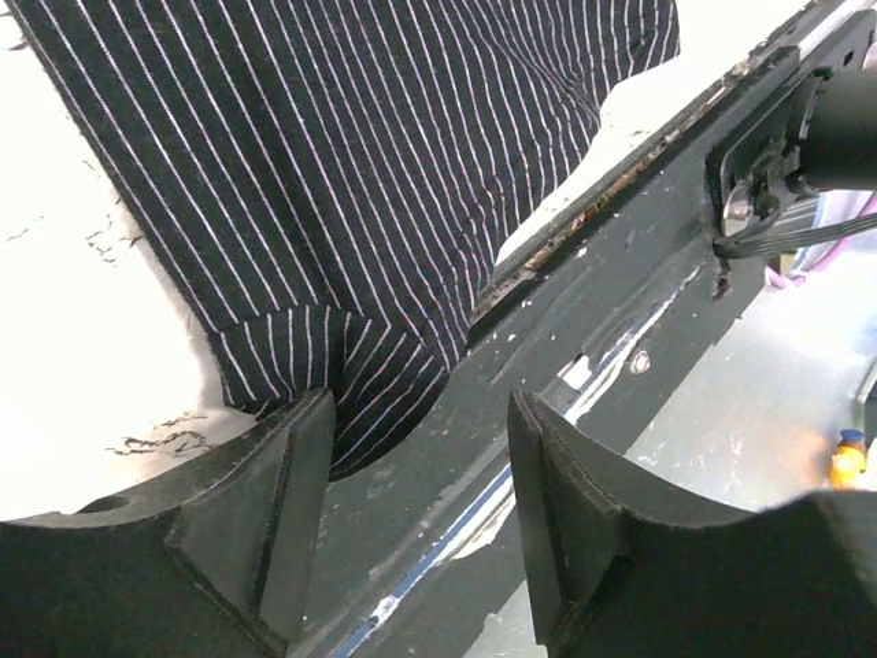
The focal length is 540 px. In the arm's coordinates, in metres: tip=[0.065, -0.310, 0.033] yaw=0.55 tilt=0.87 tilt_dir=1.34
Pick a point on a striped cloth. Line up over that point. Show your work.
Striped cloth: at (326, 165)
Going straight down, the gripper lands at: (384, 385)
Gap right in the image ≈ -0.014 m
Gap up in the image ≈ 0.063 m
Image right, in the arm's axes = (cos(yaw), sin(yaw)) = (cos(0.55), sin(0.55)) = (0.853, 0.523)
Image up, in the arm's axes = (-sin(yaw), cos(yaw)) = (-0.523, 0.853)
Move = gap right * image right + gap up * image up = -0.014 * (0.853, 0.523) + 0.063 * (-0.523, 0.853) = (-0.045, 0.046) m
New position = tip + move = (0.065, -0.310) + (-0.045, 0.046) = (0.020, -0.264) m
Distance to move = sqrt((-0.045)^2 + 0.046^2) = 0.064 m
Lined up before the move (within 0.02 m)? 0.064 >= 0.02, so no
